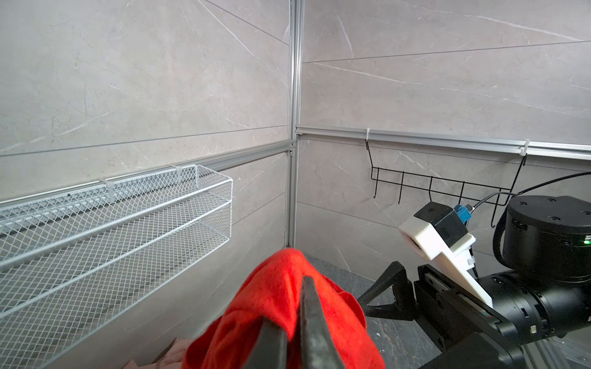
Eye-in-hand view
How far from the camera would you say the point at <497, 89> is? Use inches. Around 20.1 in.
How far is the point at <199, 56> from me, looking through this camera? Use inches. Around 16.9 in.
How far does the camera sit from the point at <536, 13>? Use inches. Around 17.9 in.
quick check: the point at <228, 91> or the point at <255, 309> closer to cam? The point at <255, 309>.
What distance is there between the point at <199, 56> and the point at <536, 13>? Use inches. Around 29.2 in.
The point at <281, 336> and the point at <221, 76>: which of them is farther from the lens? The point at <221, 76>.
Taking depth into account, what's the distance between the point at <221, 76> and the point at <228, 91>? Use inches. Around 1.4 in.
